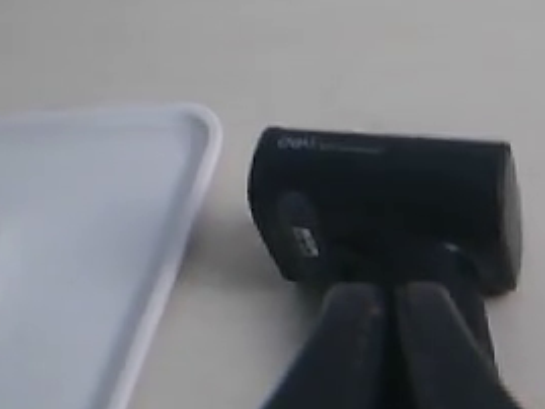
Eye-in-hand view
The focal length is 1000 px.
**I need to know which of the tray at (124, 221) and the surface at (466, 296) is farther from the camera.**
the tray at (124, 221)

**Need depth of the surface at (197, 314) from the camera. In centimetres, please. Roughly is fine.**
42 centimetres

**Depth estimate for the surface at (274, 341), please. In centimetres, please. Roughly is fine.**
40 centimetres

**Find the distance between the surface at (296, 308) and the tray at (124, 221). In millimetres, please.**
104 millimetres

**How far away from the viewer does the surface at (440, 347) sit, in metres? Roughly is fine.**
0.10 metres

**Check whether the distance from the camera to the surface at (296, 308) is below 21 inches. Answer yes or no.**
yes

